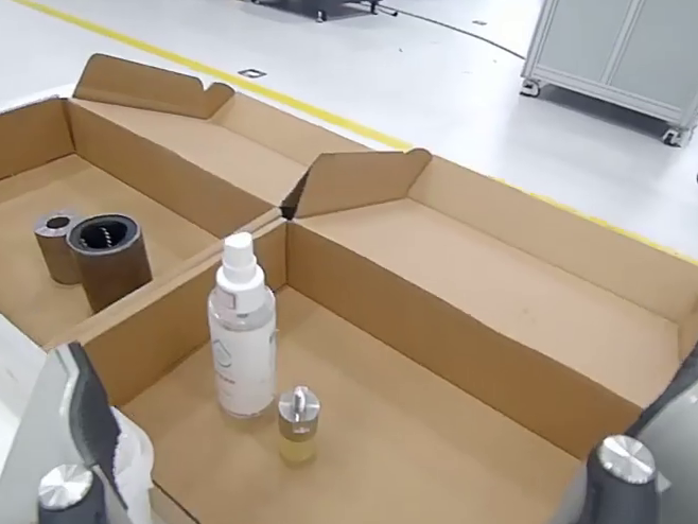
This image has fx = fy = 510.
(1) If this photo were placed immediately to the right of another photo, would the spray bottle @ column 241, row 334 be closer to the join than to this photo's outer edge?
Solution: yes
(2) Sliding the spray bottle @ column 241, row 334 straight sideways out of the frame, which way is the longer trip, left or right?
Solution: right
